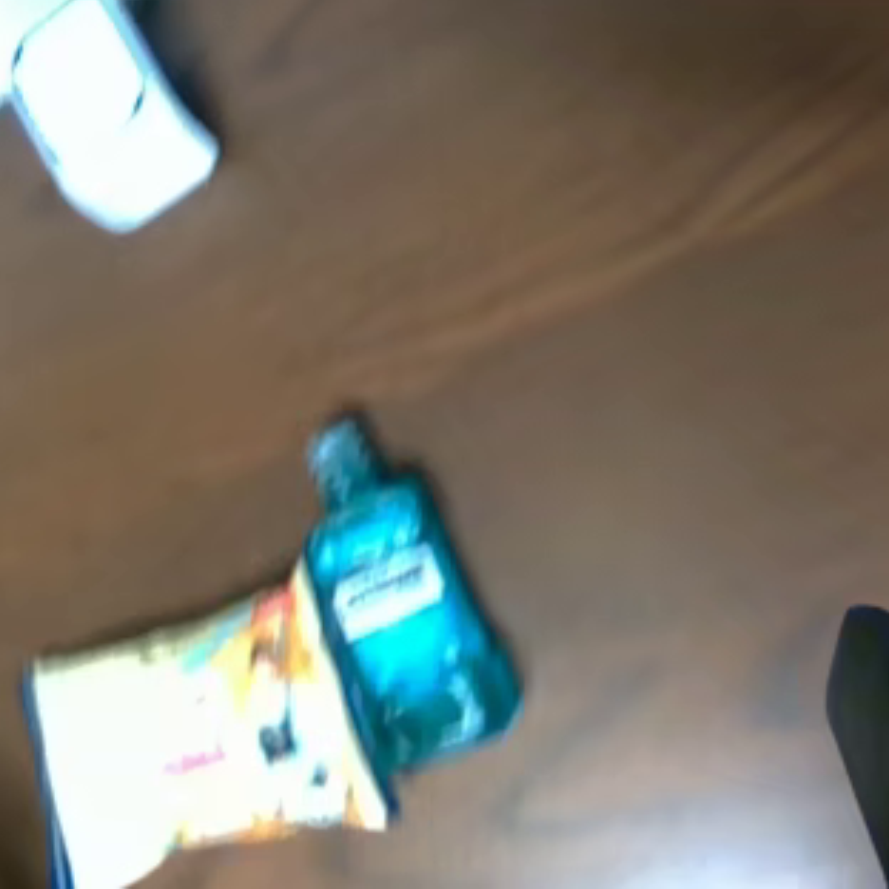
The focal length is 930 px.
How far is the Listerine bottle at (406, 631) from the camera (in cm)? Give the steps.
Real size ≈ 17.3 cm
Opposite edges: (319, 435), (458, 748)
Size in the image = sqrt((458 - 319)^2 + (748 - 435)^2) = 342 px
Distance from the camera = focal length * real size / size in the image = 930 * 17.3 / 342 = 47.0 cm
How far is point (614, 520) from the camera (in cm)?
46.6
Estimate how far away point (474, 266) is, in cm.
52.4
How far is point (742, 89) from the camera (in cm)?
47.9
